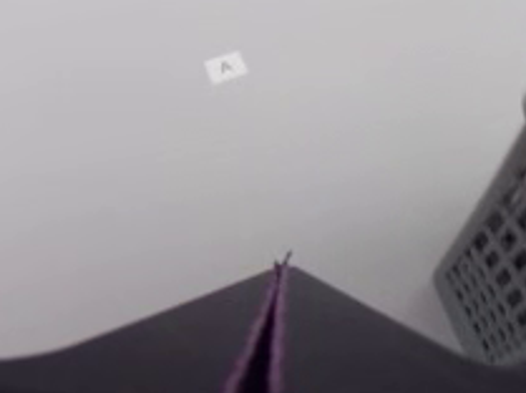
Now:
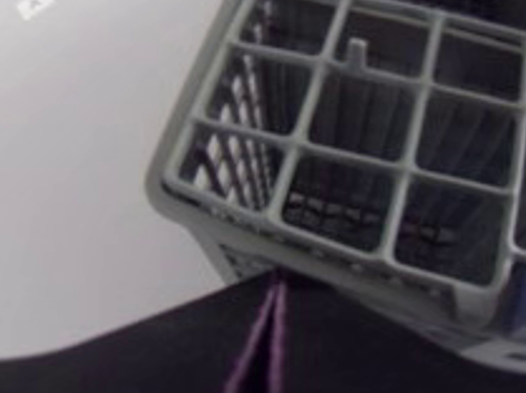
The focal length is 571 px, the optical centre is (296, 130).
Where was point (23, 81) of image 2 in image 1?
[202, 152]
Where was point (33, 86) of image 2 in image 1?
[213, 162]
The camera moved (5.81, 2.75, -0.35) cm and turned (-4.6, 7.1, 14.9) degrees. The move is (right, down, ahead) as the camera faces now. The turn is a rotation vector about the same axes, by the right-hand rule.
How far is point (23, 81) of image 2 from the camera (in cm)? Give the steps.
In image 1: (202, 152)
Lens distortion: too large to triangulate
Estimated depth: about 24.7 cm
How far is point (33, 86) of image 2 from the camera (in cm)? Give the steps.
In image 1: (213, 162)
Lens distortion: too large to triangulate
Estimated depth: about 24.6 cm
